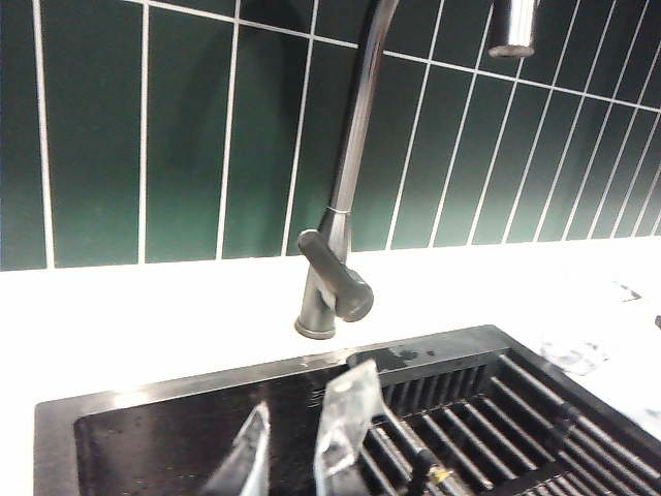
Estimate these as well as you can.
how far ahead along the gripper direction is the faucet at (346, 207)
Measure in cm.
36.0

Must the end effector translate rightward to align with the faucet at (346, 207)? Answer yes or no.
Yes.

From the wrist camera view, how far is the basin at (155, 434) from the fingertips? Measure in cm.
33.8

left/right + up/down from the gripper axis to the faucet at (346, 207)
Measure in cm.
1.3 right, 10.8 down

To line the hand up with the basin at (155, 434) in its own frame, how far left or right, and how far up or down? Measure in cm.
14.2 left, 23.7 down

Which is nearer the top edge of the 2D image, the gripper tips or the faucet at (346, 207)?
The faucet at (346, 207).

